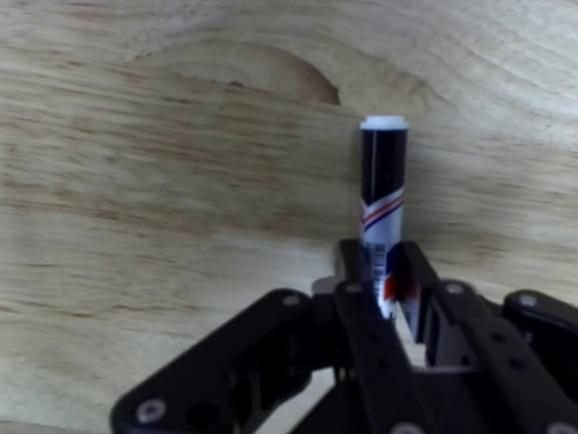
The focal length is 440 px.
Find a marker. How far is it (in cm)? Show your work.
Pixel: (383, 128)
Edges: (360, 218), (401, 218)
Span in pixels = 401 - 360 = 41 px
Real span ≈ 1.5 cm
Depth = focal length × real span / span in pixels = 440 × 1.5 / 41 = 16.1 cm
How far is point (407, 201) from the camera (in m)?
0.17
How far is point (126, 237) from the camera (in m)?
0.17
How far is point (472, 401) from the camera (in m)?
0.09
